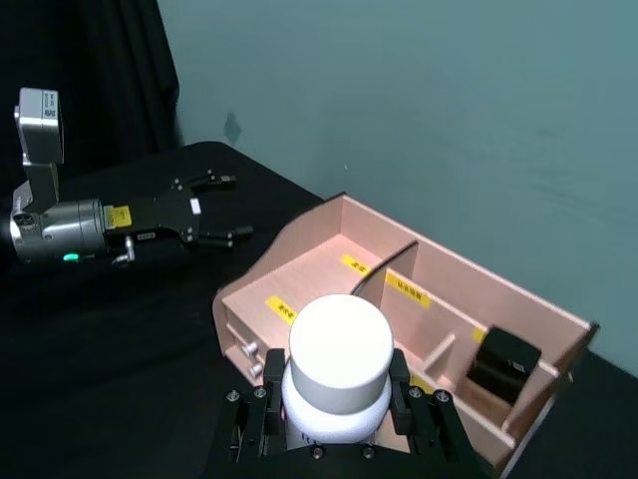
How far is the white cap at x=338, y=344 from me, looking through this camera? Answer in a sentence.
=> The depth is 0.126 metres.
Looking at this photo, what's the depth of the small black bottle at x=503, y=364? Answer in a sentence.
=> That's 0.269 metres.
Quick check: how far is the white cap at x=338, y=344 from the small black bottle at x=503, y=364? Answer in a sentence.
=> My estimate is 0.195 metres.
what is distance of the spot at x=241, y=175 to the camera
Answer in a sentence.
=> I'd say 0.782 metres.
